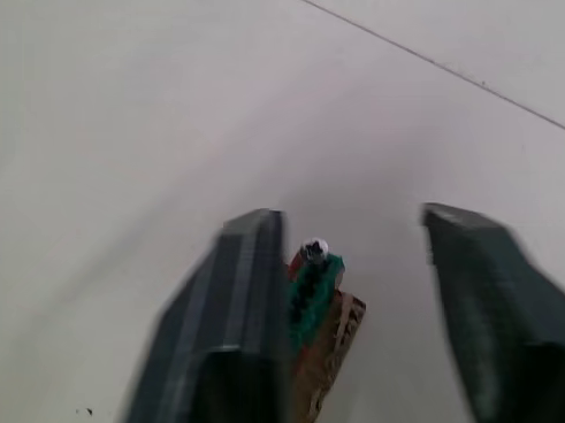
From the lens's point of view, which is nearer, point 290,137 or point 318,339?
point 318,339

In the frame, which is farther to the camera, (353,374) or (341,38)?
(341,38)

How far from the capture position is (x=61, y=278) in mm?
129

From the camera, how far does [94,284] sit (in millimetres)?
127

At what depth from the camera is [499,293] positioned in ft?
0.215

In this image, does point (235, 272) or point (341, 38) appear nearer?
point (235, 272)

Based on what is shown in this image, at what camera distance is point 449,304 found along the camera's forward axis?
8.3 cm

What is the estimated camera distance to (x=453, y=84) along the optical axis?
0.167m

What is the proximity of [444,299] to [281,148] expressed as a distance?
8.1 centimetres

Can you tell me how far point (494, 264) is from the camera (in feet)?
0.224

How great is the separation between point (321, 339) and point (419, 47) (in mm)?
134

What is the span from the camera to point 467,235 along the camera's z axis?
76 mm

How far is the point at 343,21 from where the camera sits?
0.625 feet

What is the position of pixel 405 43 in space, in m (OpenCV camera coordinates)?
(0.051, -0.070, 0.183)

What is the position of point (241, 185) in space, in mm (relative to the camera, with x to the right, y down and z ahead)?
(-13, -8, 143)

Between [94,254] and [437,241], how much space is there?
0.097 m

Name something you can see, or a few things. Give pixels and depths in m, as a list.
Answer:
- small green-and-brown terminal block (314, 291): 0.099 m
